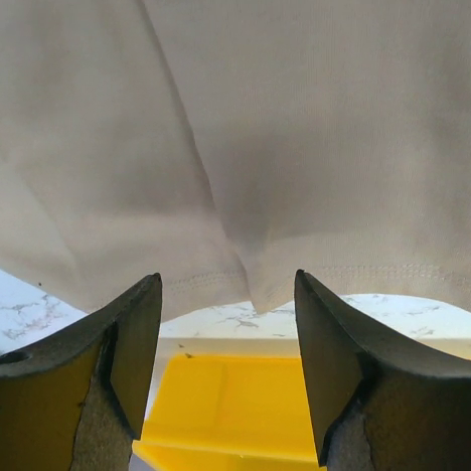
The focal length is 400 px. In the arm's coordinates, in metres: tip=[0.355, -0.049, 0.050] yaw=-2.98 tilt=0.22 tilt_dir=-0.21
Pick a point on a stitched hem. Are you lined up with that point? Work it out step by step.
Stitched hem: at (376, 275)
Where the gripper would land: (244, 214)
Error right in the image ≈ 0.063 m
Error up in the image ≈ -0.022 m
Image right, in the arm's axes = (cos(yaw), sin(yaw)) = (cos(-2.98), sin(-2.98)) = (-0.987, -0.161)
Image up, in the arm's axes = (-sin(yaw), cos(yaw)) = (0.161, -0.987)
Move = error right * image right + error up * image up = 0.063 * (-0.987, -0.161) + (-0.022) * (0.161, -0.987) = (-0.066, 0.012) m
Goal = tip + move = (0.355, -0.049) + (-0.066, 0.012) = (0.289, -0.037) m
Distance to move = sqrt((-0.066)^2 + 0.012^2) = 0.067 m
Lined up (within 0.02 m)? 0.067 >= 0.02, so no
